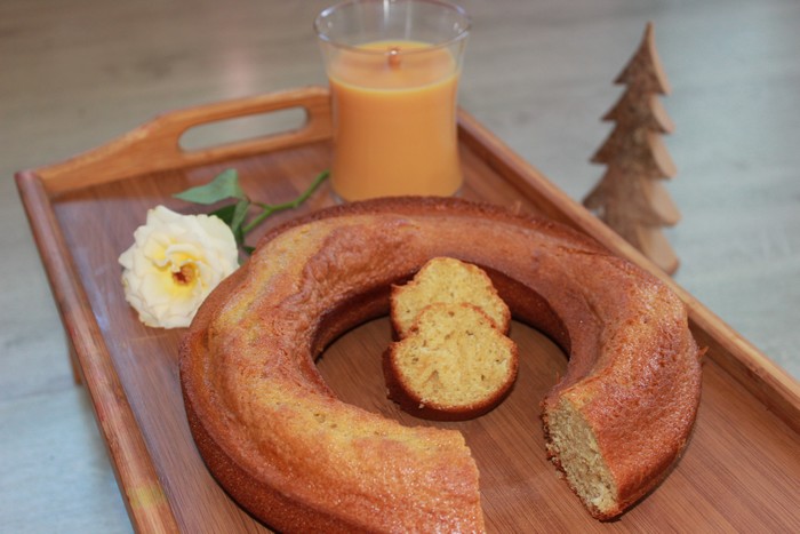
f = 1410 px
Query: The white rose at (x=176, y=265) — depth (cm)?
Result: Around 72.3 cm.
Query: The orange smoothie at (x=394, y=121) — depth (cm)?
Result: Around 79.2 cm.
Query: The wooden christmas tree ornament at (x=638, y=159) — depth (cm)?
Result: Around 90.0 cm.
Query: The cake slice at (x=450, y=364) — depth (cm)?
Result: Around 67.5 cm.
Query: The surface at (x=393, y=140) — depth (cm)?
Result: Around 79.9 cm.
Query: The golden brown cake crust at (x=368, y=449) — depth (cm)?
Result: Around 60.5 cm.
